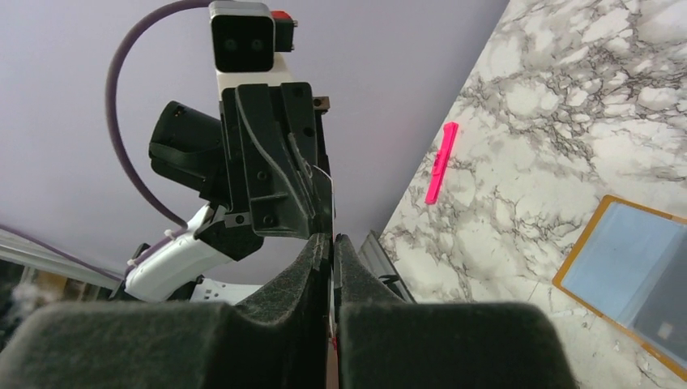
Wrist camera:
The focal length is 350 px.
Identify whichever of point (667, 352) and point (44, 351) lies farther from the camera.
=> Point (667, 352).
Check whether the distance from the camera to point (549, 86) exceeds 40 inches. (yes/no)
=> No.
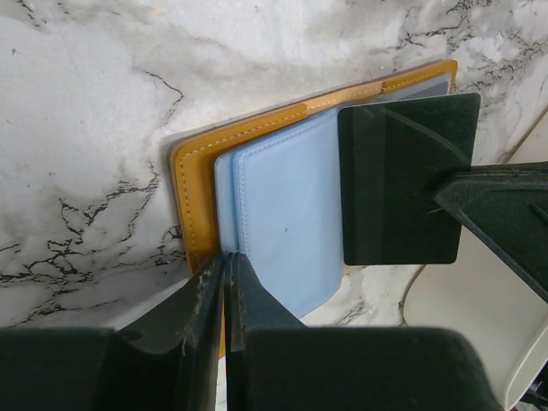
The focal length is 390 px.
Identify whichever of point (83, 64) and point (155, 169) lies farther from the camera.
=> Point (155, 169).
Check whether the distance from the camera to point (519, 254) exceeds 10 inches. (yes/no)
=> No.
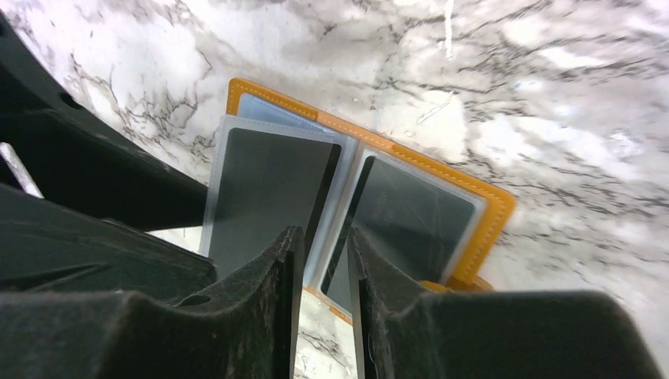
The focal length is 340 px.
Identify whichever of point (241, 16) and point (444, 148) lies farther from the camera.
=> Point (241, 16).
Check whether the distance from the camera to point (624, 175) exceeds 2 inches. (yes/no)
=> Yes.
